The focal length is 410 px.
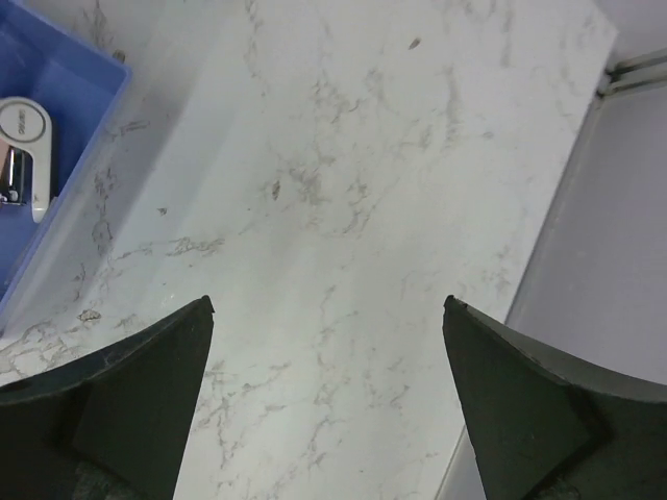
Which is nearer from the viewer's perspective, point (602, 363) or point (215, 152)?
point (215, 152)

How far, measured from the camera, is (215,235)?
0.950ft

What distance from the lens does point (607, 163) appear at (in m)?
0.476

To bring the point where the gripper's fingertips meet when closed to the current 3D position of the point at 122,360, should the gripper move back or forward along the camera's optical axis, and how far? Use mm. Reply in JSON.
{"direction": "back", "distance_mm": 60}

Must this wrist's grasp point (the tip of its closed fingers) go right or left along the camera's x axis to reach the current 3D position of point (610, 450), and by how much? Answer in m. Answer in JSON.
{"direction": "right", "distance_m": 0.044}

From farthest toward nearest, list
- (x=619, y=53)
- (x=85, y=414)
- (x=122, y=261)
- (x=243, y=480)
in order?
(x=619, y=53) → (x=243, y=480) → (x=122, y=261) → (x=85, y=414)

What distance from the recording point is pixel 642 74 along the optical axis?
1.542ft

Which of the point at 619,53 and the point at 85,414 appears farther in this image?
the point at 619,53

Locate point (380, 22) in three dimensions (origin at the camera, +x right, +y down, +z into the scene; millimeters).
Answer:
(40, -185, 327)

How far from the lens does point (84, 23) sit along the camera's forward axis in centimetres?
24.4

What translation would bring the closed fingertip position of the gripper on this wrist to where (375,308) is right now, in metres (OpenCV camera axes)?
(0.040, 0.030, 0.205)

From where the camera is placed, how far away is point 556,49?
1.360ft

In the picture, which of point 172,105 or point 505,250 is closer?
point 172,105

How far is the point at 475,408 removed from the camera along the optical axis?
0.116 meters

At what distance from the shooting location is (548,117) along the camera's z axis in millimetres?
421

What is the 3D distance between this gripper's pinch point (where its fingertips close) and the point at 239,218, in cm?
16.6

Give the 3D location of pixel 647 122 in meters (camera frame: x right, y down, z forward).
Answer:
(0.355, -0.144, 0.453)

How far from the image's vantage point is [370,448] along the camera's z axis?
36.7cm

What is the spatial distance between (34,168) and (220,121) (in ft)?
0.377

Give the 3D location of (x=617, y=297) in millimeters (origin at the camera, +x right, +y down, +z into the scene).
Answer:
(291, 47, 410)

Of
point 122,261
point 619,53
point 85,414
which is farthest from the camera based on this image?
point 619,53

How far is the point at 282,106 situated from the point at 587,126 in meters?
0.393

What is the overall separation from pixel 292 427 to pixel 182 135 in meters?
0.239

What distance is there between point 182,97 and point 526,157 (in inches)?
13.01

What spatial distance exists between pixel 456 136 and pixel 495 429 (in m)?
0.317

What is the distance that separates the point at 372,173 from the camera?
0.338 m

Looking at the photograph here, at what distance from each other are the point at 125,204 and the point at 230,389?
0.152 m
